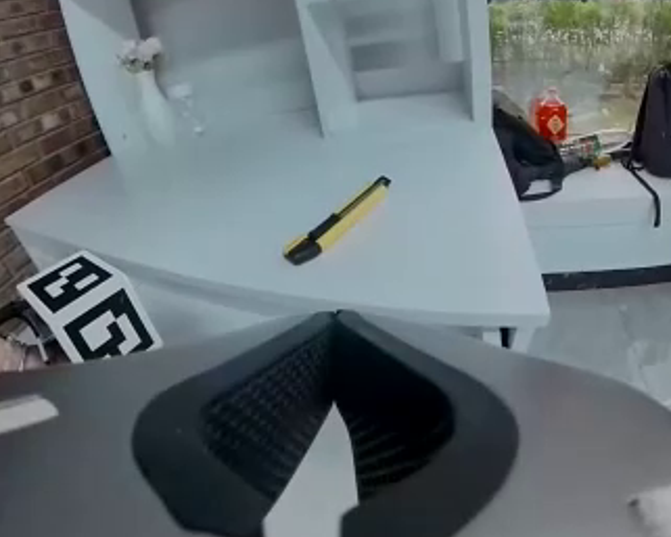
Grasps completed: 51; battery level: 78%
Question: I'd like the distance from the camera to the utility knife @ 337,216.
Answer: 32.5 centimeters

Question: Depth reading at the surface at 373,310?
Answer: 25.7 centimeters

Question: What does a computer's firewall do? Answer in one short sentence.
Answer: A firewall filters network traffic to block unwanted connections.

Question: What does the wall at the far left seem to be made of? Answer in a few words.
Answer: Reddish-brown bricks

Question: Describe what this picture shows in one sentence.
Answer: A robot gripper faces a white desk with a yellow and black utility knife on it, with a vase of flowers at the back and dark bags on a ledge to the right.

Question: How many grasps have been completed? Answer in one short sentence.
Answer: 51 grasps have been completed.

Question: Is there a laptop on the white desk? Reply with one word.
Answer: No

